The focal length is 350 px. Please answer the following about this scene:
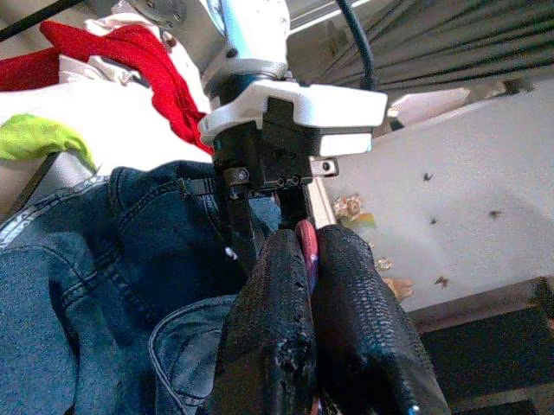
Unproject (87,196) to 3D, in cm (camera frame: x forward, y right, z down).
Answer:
(29.1, -15.9, -0.6)

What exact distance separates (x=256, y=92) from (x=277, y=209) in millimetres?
90

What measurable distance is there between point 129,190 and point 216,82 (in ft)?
0.38

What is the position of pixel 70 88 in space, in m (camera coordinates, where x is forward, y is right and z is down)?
(0.385, -0.229, -0.128)

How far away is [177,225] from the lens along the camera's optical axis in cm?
24.1

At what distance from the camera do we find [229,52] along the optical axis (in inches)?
7.84

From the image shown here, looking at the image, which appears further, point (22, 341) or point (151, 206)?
point (151, 206)

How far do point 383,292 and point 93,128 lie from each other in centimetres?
40.0

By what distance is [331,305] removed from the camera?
2.55 inches

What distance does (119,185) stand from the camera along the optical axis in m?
0.27

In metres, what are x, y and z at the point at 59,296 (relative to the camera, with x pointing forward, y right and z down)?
(0.216, -0.136, 0.058)

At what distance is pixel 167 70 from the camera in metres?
0.58

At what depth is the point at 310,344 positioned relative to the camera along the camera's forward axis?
0.187ft

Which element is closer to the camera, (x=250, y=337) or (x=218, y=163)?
(x=250, y=337)

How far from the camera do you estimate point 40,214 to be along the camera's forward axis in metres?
0.27

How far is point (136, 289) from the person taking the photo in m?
0.24

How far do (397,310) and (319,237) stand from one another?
2.8 cm

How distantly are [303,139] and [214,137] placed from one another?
0.08 metres

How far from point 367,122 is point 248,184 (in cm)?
7.6

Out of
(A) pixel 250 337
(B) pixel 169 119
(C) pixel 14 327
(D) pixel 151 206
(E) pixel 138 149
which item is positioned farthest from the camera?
(B) pixel 169 119

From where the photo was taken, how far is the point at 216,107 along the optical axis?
8.47 inches

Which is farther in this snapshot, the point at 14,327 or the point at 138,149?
the point at 138,149

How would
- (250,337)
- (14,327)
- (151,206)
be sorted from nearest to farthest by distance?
(250,337)
(14,327)
(151,206)
